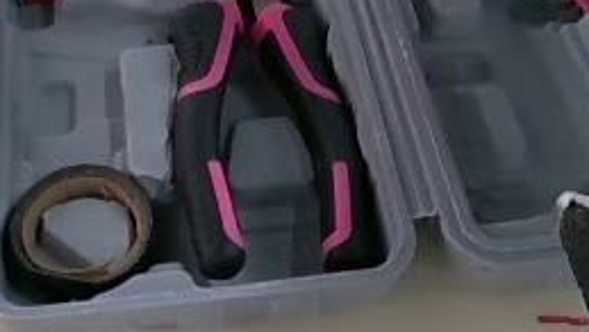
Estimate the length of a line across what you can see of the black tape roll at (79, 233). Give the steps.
True size ≈ 4.0 cm
Endpoints: (5, 233), (151, 233)
Size in pixels = 151 - 5 = 146 px
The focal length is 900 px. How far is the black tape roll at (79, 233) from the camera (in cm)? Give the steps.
Depth = focal length · true size / size in pixels = 900 · 4.0 / 146 = 24.7 cm
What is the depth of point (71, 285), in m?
0.235
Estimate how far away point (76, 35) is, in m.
0.301
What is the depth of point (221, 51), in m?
0.280
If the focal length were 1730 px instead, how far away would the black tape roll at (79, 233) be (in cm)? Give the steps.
Depth = focal length · true size / size in pixels = 1730 · 4.0 / 146 = 47.4 cm
